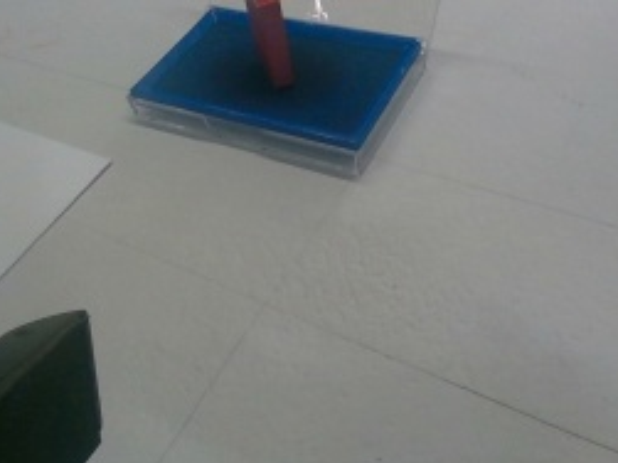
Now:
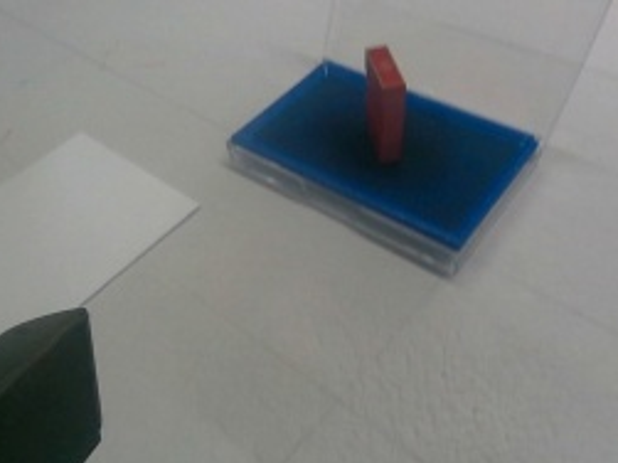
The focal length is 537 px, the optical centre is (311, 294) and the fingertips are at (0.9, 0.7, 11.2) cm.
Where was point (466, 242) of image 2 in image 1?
[365, 141]
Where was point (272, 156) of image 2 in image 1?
[172, 101]
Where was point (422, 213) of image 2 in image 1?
[322, 124]
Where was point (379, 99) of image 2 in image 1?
[264, 31]
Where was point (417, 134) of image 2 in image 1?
[308, 56]
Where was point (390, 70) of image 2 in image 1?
[270, 3]
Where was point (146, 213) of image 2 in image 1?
[59, 177]
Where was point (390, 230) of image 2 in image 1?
[294, 146]
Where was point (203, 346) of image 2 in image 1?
[131, 283]
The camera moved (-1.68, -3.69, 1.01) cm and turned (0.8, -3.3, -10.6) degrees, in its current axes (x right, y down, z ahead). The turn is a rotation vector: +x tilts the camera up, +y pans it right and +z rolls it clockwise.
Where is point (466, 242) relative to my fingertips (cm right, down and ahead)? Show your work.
In image 1: (365, 141)
Lens distortion: small
Corrected for the turn = (365, 141) rotated by (-0.8, 3.3, 10.6) degrees = (423, 163)
Shift in y = 163 - 242 = -79 px
Pixels from centre = 163 - 294 = -131 px
Depth = (focal length × move down - pixels from centre × move ahead) / shift = (537 × (-3.69) - (-131) × 1.01) / (-79) = (-1981.53 - (-132.31)) / (-79) = -1849.22 / (-79) = 23.4 cm
Right of the camera = (x - centre x) × depth / focal length = (466 - 311) × 23.4 / 537 = 6.8 cm
Down from the camera = (y - centre y) × depth / focal length = (242 - 294) × 23.4 / 537 = -2.3 cm
From the fingertips = (right, down, depth) - fingertips = (6.8, -2.3, 23.4) - (0.9, 0.7, 11.2) = (5.9, -3.0, 12.2) cm
Between the fingers? no
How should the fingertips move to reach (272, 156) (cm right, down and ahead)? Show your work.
In image 1: (172, 101)
Lens distortion: small
Corrected for the turn = (172, 101) rotated by (-0.8, 3.3, 10.6) degrees = (241, 92)
Shift in y = 92 - 156 = -64 px
Pixels from centre = 92 - 294 = -202 px
Depth = (focal length × move down - pixels from centre × move ahead) / shift = (537 × (-3.69) - (-202) × 1.01) / (-64) = (-1981.53 - (-204.02)) / (-64) = -1777.51 / (-64) = 27.8 cm
Right of the camera = (x - centre x) × depth / focal length = (272 - 311) × 27.8 / 537 = -2.0 cm
Down from the camera = (y - centre y) × depth / focal length = (156 - 294) × 27.8 / 537 = -7.1 cm
From the fingertips = (right, down, depth) - fingertips = (-2.0, -7.1, 27.8) - (0.9, 0.7, 11.2) = (-2.9, -7.8, 16.6) cm
Between the fingers? no
